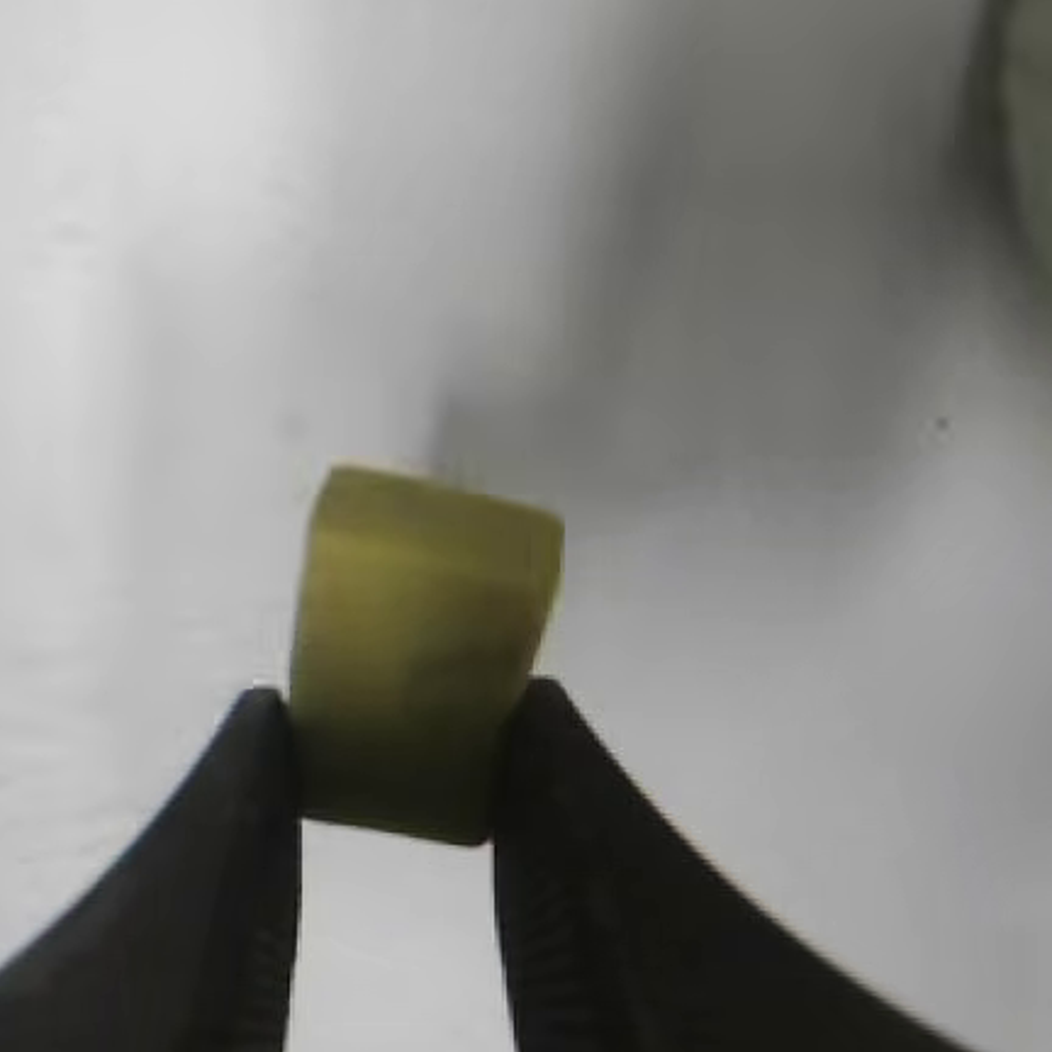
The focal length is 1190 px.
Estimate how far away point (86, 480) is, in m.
0.167
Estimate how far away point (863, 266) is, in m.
0.152
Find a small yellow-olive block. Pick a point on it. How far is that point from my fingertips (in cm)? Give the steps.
Where the fingertips would meet: at (402, 777), depth ≈ 12.1 cm
Small yellow-olive block: at (424, 646), depth ≈ 10.7 cm
Ahead = object depth - fingertip depth = 10.7 - 12.1 = -1.4 cm
Right of the fingertips ≈ 0.2 cm
Down from the fingertips ≈ -1.5 cm
Straight-line distance = √(ahead² + right² + down²) = √((-1.4)² + 0.2² + (-1.5)²) = 2.1 cm
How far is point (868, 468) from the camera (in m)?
0.166
